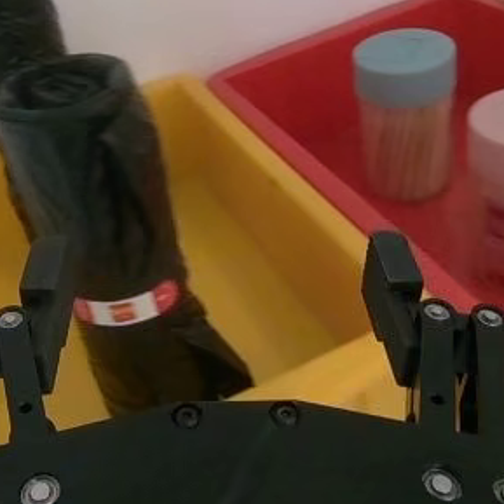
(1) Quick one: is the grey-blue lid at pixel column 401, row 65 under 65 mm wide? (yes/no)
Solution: Yes.
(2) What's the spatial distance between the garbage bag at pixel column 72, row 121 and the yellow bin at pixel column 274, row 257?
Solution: 191 mm.
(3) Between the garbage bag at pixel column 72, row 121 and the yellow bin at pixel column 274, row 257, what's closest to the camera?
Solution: The garbage bag.
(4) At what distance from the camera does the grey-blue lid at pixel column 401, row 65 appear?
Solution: 339 mm.
